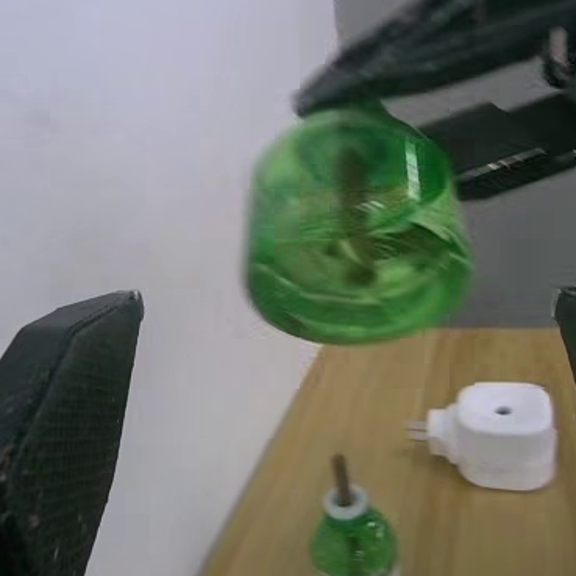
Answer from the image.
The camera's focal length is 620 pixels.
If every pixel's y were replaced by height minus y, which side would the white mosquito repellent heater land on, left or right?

right

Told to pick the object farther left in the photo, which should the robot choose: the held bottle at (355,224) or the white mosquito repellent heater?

the held bottle

